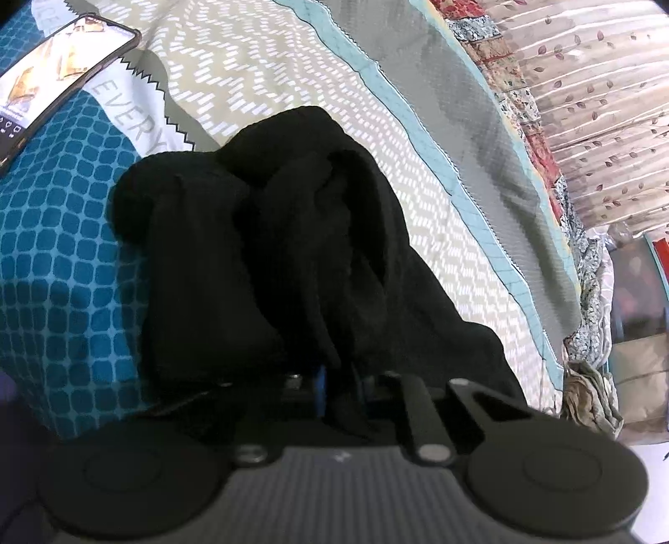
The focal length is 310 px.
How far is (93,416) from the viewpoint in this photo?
98 millimetres

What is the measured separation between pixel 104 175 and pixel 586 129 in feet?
5.09

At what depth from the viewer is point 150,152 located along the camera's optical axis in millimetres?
145

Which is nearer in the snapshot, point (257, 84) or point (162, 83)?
point (162, 83)

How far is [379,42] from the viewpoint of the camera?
0.41 meters

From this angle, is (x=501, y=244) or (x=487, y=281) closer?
(x=487, y=281)

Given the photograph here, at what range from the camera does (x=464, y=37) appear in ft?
1.97

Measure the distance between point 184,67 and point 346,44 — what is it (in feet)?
0.95

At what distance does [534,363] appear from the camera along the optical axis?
55.3 centimetres

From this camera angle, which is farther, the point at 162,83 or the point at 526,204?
the point at 526,204

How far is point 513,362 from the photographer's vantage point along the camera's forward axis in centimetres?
45.5

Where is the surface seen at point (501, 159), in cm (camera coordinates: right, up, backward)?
(33.6, 27.4, -56.1)

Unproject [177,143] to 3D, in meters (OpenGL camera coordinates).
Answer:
(-0.102, 0.090, -0.159)

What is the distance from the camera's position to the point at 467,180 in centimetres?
51.0

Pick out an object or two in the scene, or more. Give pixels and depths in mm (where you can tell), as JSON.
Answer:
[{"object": "phone", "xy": [54, 67]}, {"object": "black pants", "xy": [268, 234]}, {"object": "bedspread", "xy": [293, 75], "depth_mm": 252}]

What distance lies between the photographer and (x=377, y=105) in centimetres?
35.4

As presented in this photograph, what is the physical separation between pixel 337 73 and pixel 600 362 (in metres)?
1.16

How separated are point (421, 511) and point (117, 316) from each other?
0.14 meters
